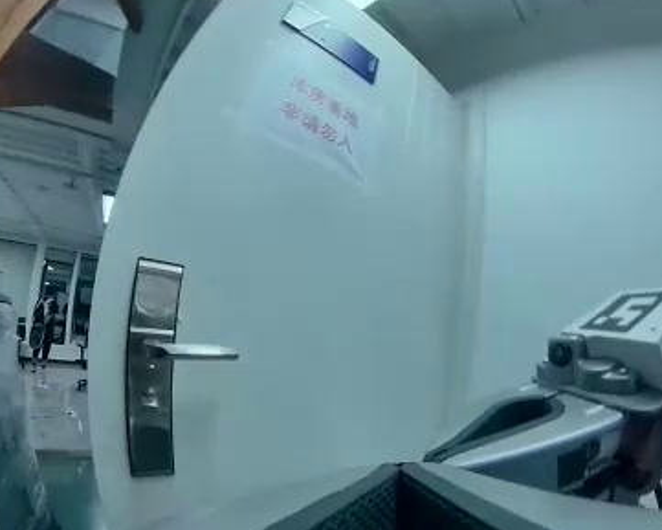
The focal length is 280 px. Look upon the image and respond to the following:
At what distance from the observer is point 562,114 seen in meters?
0.729

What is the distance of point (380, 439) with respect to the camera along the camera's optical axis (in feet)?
1.995

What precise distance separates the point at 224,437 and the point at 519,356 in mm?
773

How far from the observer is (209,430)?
0.419 m

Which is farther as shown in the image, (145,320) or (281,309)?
(281,309)

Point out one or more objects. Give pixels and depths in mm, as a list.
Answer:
- lock plate [154,367]: 392 mm

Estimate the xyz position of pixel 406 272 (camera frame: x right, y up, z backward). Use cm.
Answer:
(19.8, -1.6, -72.7)

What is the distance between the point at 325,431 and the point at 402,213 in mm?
583

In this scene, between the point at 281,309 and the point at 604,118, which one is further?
the point at 604,118

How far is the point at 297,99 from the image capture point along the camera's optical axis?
605 mm

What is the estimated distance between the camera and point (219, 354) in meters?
0.396

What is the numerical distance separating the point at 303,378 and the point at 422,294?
41.7 centimetres

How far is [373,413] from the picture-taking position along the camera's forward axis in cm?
60.7

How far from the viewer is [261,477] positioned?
443 mm

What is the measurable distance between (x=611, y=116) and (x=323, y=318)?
1.078 meters

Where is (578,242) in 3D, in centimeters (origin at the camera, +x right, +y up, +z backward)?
(68.5, 10.2, -60.5)

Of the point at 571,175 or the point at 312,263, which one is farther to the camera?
the point at 571,175

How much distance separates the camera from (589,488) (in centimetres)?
7.6
